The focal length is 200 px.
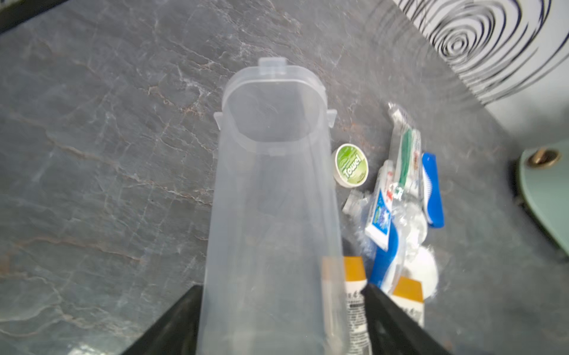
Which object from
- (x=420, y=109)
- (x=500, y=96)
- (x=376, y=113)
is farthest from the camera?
(x=500, y=96)

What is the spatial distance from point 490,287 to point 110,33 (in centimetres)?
51.5

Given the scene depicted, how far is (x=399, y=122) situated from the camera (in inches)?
10.04

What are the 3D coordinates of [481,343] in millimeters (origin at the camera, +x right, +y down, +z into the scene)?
(248, 190, 246)

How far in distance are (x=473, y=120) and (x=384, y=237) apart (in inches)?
13.76

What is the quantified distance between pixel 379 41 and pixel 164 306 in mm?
407

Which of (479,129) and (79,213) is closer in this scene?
(79,213)

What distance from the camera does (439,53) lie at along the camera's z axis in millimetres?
383

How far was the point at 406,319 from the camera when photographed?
6.8 cm

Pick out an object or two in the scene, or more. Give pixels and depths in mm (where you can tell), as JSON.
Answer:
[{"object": "toothpaste tube", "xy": [380, 215], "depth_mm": 199}, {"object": "clear jar", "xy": [270, 184]}]

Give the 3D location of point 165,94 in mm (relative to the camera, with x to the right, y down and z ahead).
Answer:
(-100, -68, 169)

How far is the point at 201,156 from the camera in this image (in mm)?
168

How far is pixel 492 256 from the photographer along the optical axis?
29.6 cm

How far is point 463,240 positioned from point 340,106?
0.248 meters

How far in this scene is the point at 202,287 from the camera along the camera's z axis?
0.092 meters

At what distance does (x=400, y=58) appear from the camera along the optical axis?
0.323 metres

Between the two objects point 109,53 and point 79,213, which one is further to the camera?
point 109,53

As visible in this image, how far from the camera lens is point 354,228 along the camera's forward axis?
0.214 meters
